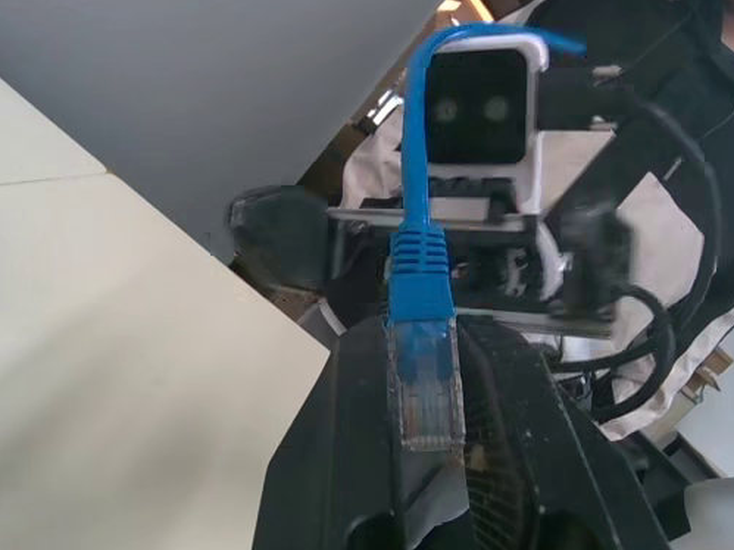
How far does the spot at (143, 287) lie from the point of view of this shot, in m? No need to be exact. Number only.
0.49

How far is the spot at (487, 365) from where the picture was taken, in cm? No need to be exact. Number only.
8

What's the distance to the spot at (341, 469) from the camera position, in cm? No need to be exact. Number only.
6

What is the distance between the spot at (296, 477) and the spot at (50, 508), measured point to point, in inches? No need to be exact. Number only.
11

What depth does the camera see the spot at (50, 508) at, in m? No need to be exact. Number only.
0.29

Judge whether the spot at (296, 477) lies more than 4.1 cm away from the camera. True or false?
true

